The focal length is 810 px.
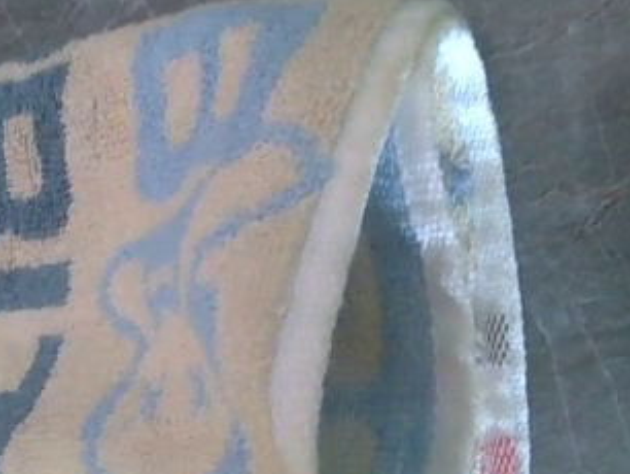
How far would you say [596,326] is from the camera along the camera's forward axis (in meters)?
0.16

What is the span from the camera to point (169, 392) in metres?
0.14

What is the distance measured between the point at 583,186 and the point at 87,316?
0.319ft

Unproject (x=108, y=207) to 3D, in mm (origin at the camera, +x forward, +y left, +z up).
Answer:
(151, 39, 6)

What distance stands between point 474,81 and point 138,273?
69mm

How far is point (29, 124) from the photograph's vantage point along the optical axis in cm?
16.1

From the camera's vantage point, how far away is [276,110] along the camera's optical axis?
12.9 centimetres

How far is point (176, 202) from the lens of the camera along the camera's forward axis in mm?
141

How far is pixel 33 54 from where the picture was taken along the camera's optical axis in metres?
0.20

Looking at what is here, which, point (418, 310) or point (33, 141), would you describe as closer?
point (418, 310)

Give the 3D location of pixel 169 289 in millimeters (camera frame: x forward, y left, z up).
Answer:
(139, 25, -9)

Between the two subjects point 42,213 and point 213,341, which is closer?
point 213,341

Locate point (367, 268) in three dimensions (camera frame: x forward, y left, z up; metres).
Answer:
(0.130, -0.008, -0.005)

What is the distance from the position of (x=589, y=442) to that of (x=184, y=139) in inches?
3.87

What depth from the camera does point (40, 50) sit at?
0.20 m

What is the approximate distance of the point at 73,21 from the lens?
0.19 meters

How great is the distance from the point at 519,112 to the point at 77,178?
8.7cm

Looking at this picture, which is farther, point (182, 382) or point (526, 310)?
point (526, 310)

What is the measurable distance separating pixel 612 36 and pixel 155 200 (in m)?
0.09

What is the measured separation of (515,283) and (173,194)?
0.07 m

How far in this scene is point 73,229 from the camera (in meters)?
0.15
